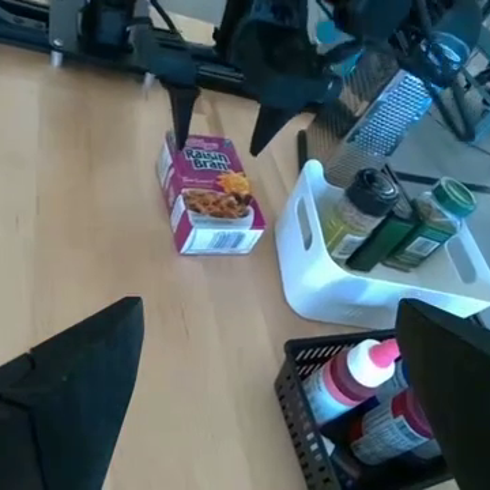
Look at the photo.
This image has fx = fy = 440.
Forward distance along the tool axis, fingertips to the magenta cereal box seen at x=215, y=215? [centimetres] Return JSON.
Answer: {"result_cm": 27.7}
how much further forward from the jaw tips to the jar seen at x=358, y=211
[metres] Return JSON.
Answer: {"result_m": 0.283}
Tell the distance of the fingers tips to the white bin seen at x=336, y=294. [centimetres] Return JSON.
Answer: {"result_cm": 27.7}
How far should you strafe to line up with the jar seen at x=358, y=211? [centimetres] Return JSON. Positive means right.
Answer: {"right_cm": 10.0}
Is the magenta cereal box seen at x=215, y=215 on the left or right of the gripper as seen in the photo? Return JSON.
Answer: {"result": "left"}
